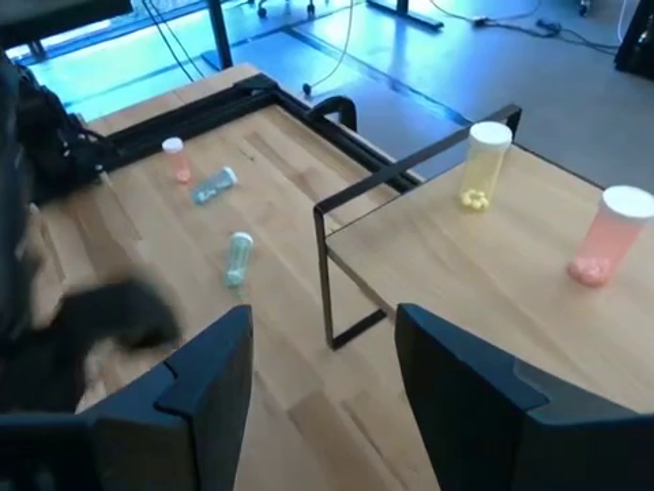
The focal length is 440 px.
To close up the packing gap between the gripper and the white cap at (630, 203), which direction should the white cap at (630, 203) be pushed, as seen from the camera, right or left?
left
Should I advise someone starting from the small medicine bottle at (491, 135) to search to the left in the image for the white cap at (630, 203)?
no
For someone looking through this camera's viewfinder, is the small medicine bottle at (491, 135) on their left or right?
right
